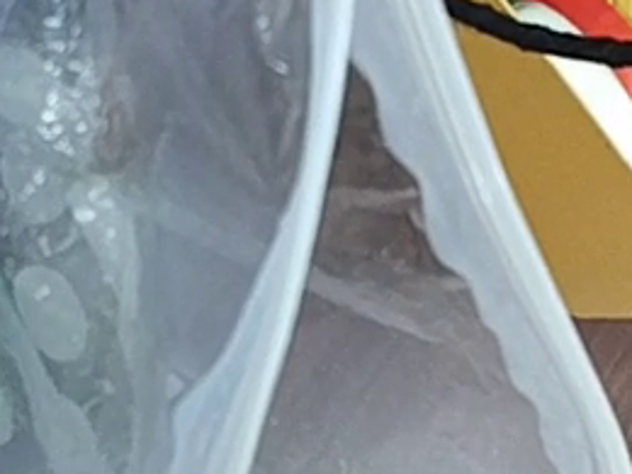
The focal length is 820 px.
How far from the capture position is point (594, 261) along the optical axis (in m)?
0.305

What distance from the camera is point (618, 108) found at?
33.7 centimetres

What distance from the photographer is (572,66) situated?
325 mm

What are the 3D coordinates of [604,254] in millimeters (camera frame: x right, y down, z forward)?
(109, 7, 298)

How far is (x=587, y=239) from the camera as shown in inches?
11.73

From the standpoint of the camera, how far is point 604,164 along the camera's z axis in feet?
0.848

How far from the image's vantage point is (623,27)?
14.40 inches

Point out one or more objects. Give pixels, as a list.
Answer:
- bag [113,297]

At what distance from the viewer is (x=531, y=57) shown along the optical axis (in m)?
0.251

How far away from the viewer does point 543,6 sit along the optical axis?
34.6cm
